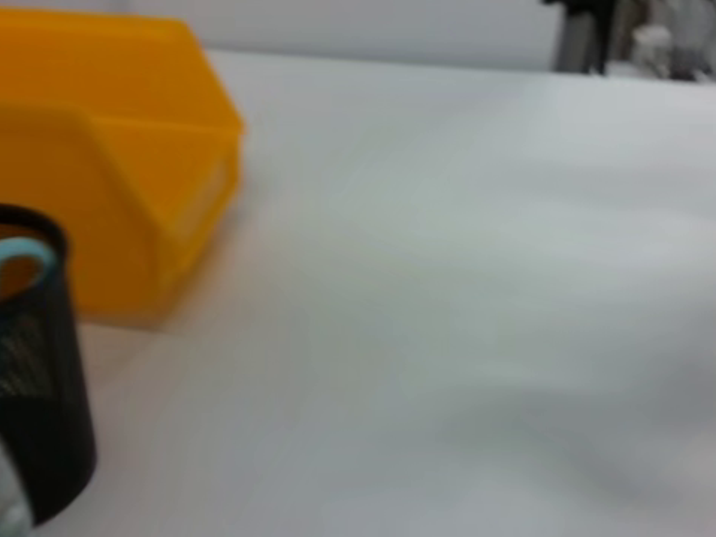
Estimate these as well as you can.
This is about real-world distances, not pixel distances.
Pixel (51, 75) to pixel (186, 235), how far? No need to be exact.
roughly 14 cm

Please identify which of pixel (633, 172) and pixel (208, 129) is nearest the camera.
pixel (208, 129)

Can you estimate how far pixel (319, 394) is from pixel (667, 97)? No need to be exact.
roughly 47 cm

Estimate how far from the lens pixel (667, 97) is. No need to be exact.
roughly 75 cm

Can you tell if pixel (51, 75) is more than 100 cm away from the camera? True or false?
false

Can you estimate how far pixel (633, 172) is from pixel (208, 129)? No need to be exact.
roughly 29 cm

depth from camera for pixel (88, 277)
No need to be exact.
roughly 45 cm

Find out if pixel (186, 235) is farther than 30 cm from the camera
True or false?
true

